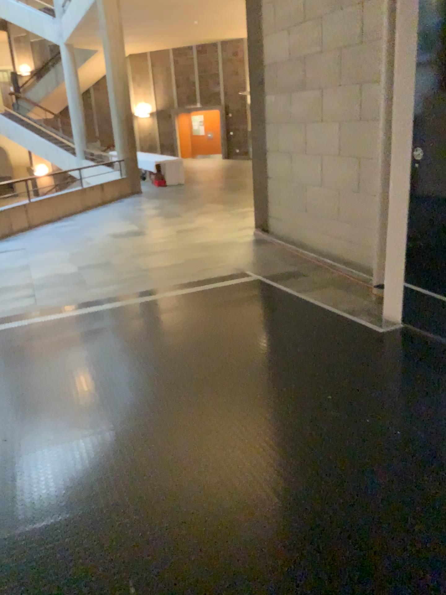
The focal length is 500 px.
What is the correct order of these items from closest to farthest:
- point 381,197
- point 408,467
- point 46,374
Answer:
1. point 408,467
2. point 46,374
3. point 381,197

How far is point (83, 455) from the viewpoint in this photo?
258 cm

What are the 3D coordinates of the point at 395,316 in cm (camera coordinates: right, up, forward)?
(140, -20, 403)

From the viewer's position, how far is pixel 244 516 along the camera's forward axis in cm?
206

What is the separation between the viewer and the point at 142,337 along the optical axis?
4.14m

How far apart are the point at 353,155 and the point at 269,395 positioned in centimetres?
267

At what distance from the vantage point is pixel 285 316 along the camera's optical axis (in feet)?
14.3

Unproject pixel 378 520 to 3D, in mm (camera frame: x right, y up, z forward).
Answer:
(620, -909, 1975)

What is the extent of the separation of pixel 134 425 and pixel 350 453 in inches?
47.1

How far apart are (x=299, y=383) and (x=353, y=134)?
2586mm

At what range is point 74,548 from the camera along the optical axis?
1.97 metres

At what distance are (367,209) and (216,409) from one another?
8.71ft

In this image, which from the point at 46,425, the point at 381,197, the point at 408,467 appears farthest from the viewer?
the point at 381,197

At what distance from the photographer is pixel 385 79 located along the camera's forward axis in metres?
3.89

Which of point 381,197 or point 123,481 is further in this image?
point 381,197

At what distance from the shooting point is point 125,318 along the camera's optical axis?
4645mm

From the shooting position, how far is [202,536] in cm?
196

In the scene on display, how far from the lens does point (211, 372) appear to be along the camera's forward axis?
134 inches

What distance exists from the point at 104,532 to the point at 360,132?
3867 millimetres

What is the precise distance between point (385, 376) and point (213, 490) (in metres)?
1.43

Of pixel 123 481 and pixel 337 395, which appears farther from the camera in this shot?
pixel 337 395

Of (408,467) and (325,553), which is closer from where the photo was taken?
(325,553)

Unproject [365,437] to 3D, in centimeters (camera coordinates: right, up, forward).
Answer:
(72, -73, 251)
